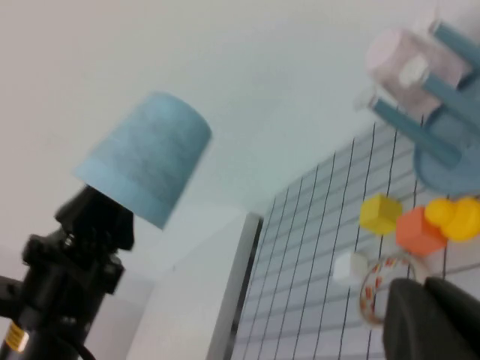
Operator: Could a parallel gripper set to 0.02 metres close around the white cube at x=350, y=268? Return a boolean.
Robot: false
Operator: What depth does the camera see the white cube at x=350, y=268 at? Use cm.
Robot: 51.6 centimetres
